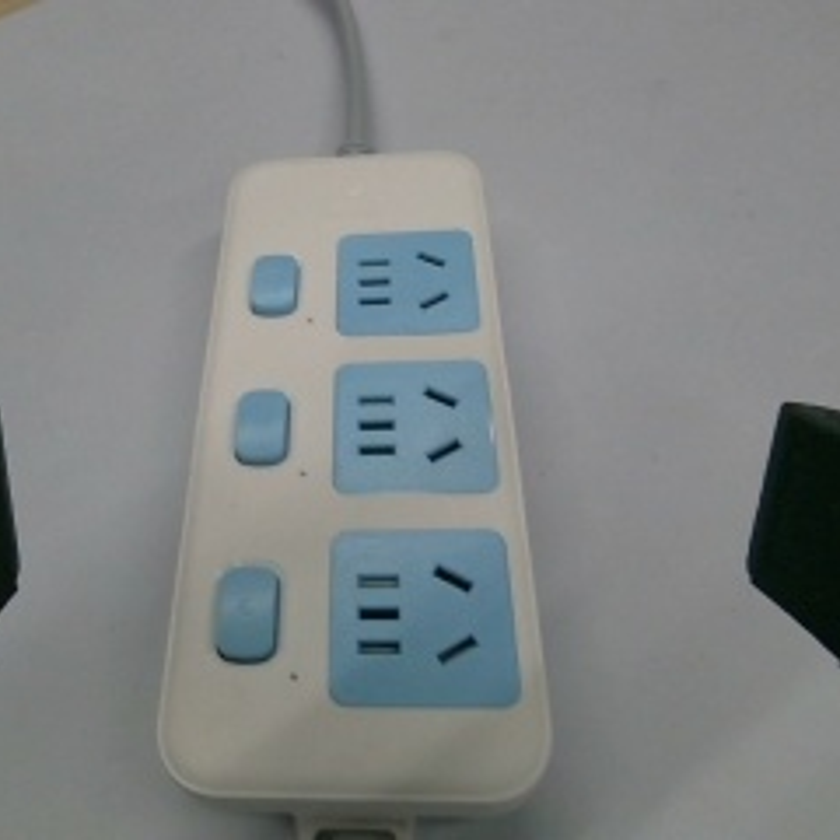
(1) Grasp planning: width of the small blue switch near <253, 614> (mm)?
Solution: 12 millimetres
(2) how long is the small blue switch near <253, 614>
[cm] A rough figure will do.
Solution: 2 centimetres
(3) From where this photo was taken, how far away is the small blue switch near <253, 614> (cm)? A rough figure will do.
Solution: 14 centimetres
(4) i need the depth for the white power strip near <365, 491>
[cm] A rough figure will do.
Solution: 16 centimetres
